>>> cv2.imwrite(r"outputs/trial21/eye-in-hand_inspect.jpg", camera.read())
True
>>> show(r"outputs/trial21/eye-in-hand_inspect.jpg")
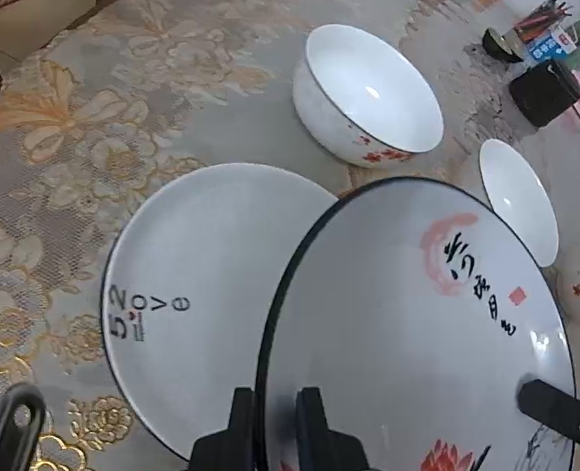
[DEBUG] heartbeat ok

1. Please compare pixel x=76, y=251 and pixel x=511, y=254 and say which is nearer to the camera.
pixel x=511, y=254
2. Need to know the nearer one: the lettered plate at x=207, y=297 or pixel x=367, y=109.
lettered plate at x=207, y=297
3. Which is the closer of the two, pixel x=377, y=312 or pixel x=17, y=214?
pixel x=377, y=312
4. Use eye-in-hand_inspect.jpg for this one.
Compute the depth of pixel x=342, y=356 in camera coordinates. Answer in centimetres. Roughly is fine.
14
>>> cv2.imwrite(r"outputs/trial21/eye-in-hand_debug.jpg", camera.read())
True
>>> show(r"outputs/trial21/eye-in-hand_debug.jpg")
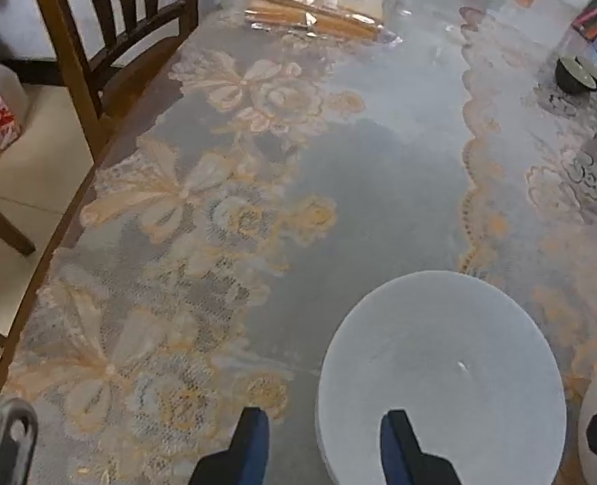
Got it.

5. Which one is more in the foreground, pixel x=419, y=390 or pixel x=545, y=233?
pixel x=419, y=390
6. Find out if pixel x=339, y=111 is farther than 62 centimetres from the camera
No
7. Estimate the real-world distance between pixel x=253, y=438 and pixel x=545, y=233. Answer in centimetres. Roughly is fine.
30
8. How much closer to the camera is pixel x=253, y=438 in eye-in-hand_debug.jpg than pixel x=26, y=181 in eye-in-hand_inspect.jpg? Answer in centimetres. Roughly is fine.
12
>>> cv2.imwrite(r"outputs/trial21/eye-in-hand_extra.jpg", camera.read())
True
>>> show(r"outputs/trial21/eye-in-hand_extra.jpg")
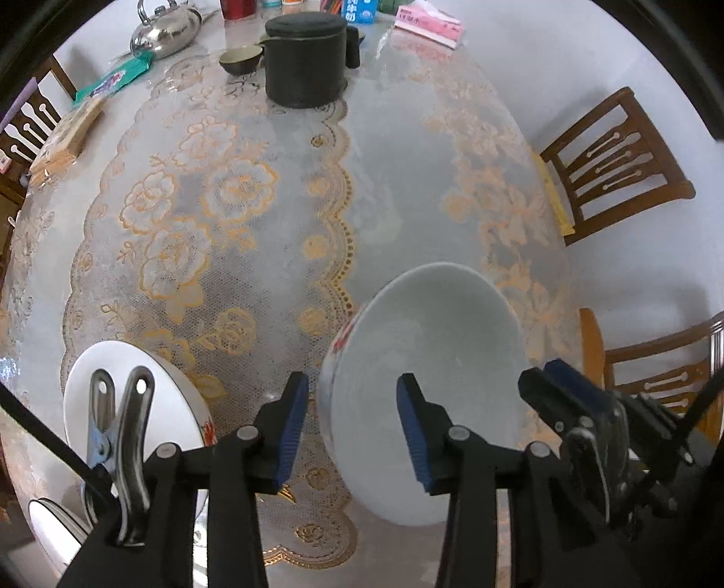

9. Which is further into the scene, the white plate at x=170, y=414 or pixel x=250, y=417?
pixel x=250, y=417
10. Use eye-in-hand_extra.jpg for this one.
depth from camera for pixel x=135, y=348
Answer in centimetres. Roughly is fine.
12
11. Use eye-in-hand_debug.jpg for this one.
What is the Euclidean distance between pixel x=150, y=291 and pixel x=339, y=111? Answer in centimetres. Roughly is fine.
20
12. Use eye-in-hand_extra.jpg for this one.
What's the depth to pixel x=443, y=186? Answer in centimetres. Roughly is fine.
24
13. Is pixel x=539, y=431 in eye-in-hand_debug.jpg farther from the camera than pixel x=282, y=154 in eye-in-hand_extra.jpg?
No
